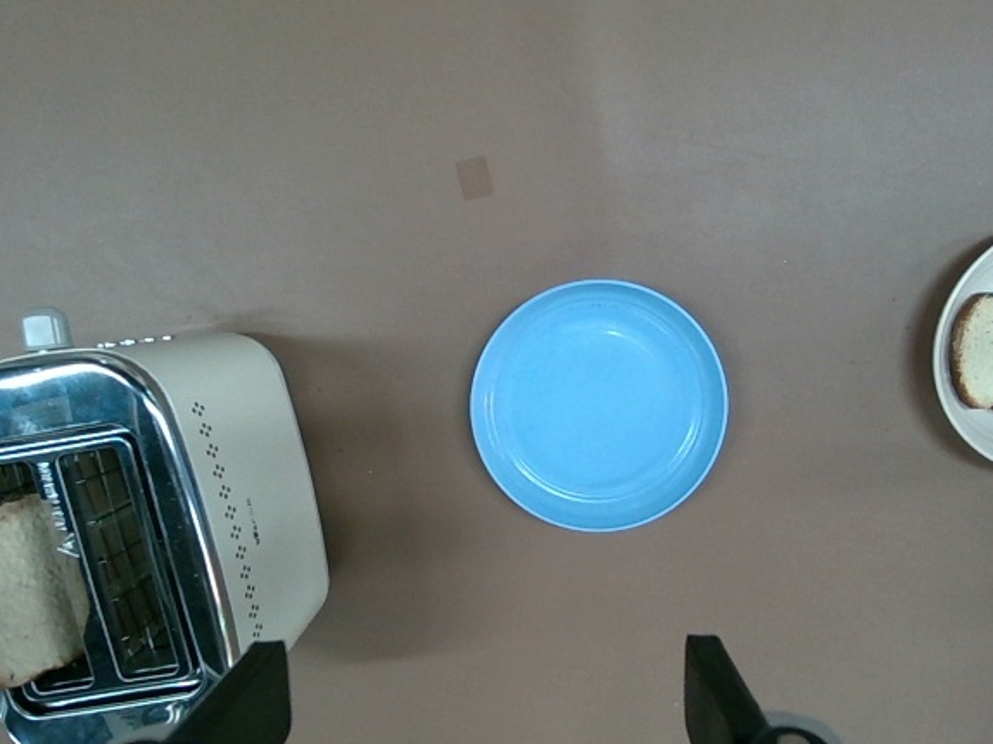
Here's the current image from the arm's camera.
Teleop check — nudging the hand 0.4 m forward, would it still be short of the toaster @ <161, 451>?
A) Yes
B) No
B
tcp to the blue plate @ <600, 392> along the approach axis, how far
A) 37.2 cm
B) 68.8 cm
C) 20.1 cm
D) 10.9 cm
A
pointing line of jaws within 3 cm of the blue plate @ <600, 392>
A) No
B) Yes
A
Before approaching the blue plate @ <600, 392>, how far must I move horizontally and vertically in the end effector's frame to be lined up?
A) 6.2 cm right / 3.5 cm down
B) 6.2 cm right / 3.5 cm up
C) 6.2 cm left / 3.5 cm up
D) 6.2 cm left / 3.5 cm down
B
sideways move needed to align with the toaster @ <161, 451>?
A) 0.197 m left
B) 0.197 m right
A
